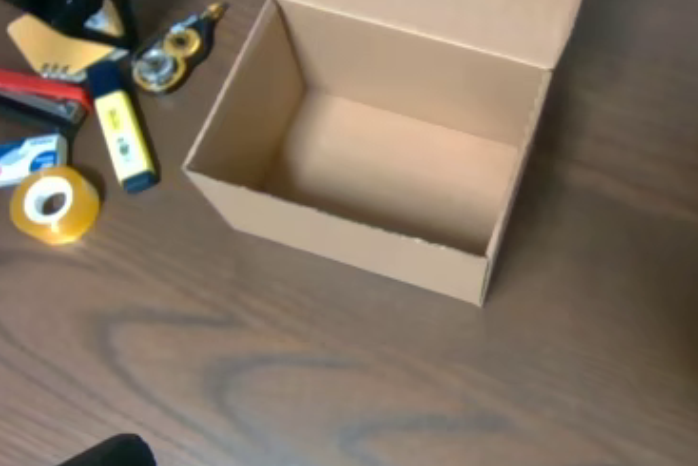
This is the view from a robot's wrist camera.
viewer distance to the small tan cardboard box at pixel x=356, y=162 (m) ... 0.47
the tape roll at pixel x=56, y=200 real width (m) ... 0.06
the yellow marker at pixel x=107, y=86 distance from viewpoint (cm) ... 48
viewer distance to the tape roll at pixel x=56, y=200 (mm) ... 455
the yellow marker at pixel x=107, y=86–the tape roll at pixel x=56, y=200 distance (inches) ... 4
